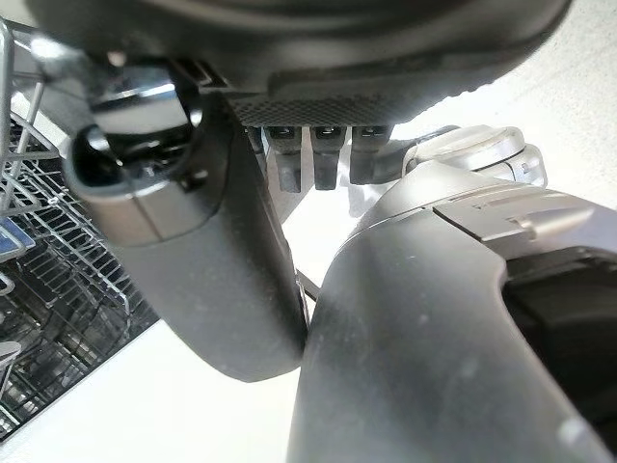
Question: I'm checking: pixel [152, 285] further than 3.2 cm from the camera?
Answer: yes

